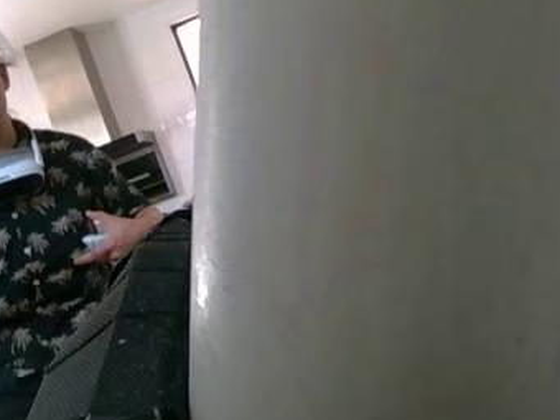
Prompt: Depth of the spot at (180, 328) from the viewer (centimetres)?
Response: I'd estimate 7 centimetres.

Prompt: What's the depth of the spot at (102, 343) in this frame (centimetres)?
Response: That's 7 centimetres.

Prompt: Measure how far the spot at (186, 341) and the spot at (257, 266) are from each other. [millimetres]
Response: That's roughly 16 millimetres.

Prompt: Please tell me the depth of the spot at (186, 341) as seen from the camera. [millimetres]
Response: It's roughly 67 millimetres from the lens.

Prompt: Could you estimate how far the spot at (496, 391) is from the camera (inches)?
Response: 2 inches or so.

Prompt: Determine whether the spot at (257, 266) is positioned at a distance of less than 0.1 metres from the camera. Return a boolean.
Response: true

